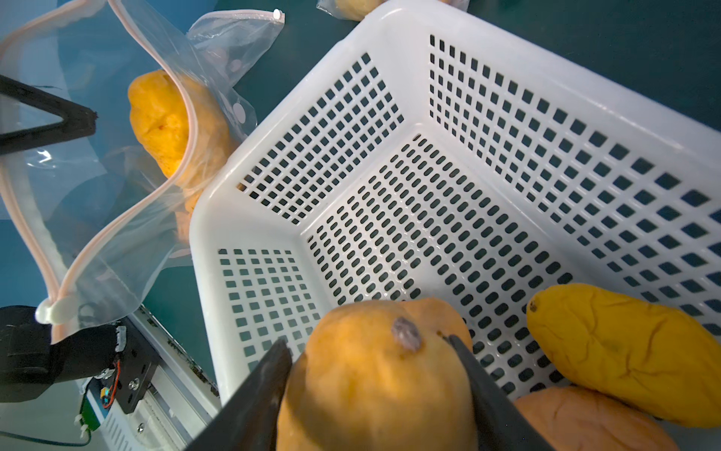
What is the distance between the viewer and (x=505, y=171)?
0.20 meters

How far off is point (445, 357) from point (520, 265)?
16.1 centimetres

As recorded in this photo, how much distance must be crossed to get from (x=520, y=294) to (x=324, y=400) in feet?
0.60

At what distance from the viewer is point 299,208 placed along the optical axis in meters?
0.28

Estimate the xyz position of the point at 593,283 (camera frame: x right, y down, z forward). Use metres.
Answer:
(0.163, 0.045, 0.177)

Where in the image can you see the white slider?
(53, 309)

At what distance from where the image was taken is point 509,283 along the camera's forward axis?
0.20m

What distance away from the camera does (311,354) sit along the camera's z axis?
0.08m

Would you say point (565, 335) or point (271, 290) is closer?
point (565, 335)

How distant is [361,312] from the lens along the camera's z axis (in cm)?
7.9

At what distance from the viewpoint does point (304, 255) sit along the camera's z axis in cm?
28.2

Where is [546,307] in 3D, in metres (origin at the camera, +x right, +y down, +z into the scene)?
(0.111, 0.052, 0.150)

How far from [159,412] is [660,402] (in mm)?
473

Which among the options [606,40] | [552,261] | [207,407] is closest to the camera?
[552,261]

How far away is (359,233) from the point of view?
265mm

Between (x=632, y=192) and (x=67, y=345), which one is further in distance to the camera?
(x=67, y=345)

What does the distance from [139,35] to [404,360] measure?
0.25 m

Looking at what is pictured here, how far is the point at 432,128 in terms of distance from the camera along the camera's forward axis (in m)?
0.26

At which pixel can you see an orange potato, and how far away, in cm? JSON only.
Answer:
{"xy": [374, 386], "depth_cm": 6.5}
